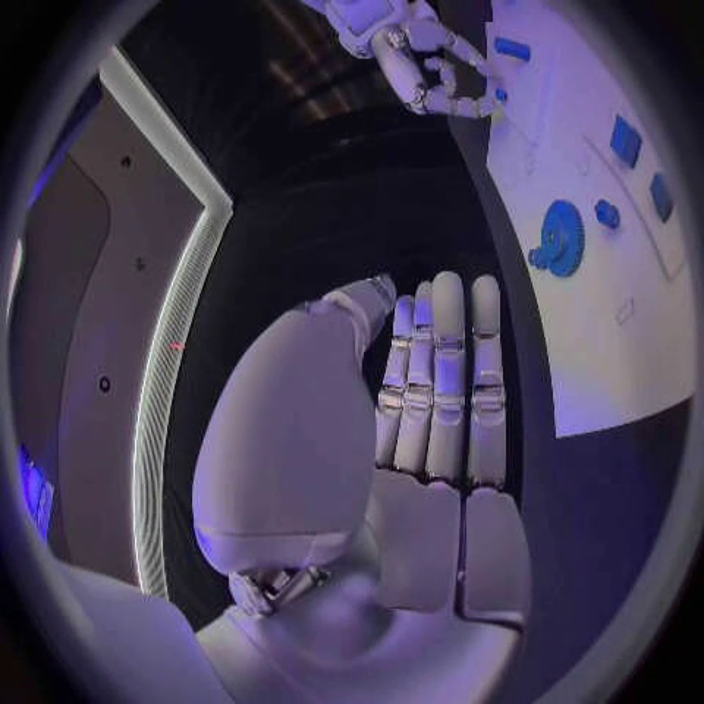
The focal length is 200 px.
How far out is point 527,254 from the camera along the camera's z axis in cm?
20.8

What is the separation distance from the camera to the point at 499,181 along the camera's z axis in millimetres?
250
